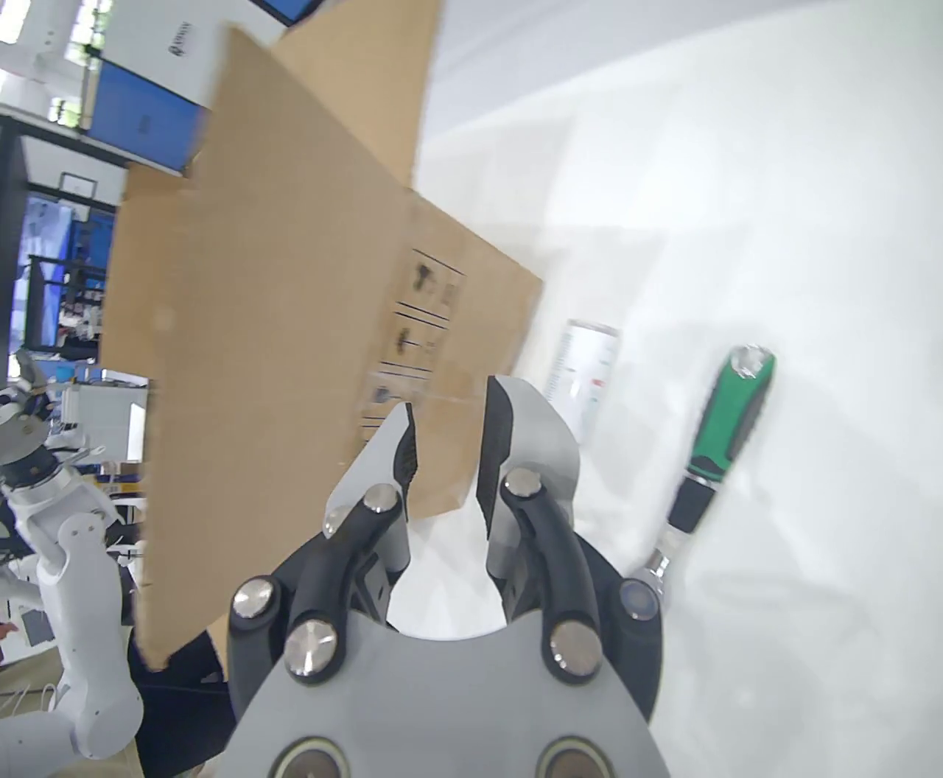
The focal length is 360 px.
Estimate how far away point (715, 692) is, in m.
0.221
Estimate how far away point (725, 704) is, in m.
0.217
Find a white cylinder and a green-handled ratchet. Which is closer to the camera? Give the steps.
White cylinder: pixel (585, 368), depth ~ 26.3 cm
Green-handled ratchet: pixel (726, 411), depth ~ 21.1 cm
Compare the depths: 21.1 < 26.3
Closer: green-handled ratchet
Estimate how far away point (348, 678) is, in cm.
6.0
